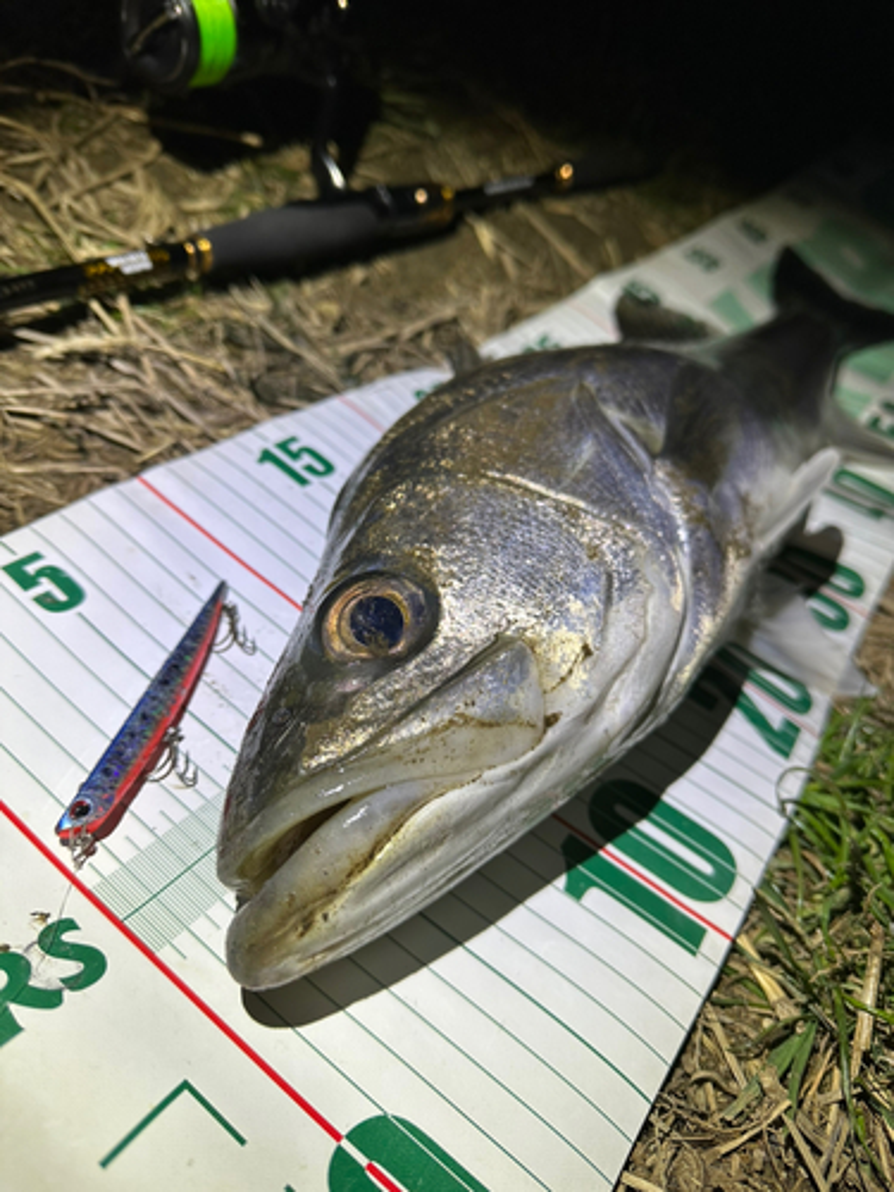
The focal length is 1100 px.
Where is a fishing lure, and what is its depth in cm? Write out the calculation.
Pixel: (149, 733)
Opposite edges: (75, 859), (232, 604)
Size in pixels = sqrt((232 - 75)^2 + (859 - 604)^2) = 299 px
Physical size ≈ 9.3 cm
Depth = focal length * physical size / size in pixels = 1100 * 9.3 / 299 = 34.2 cm
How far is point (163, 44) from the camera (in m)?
0.476
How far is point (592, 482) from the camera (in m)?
0.350
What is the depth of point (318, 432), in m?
0.471
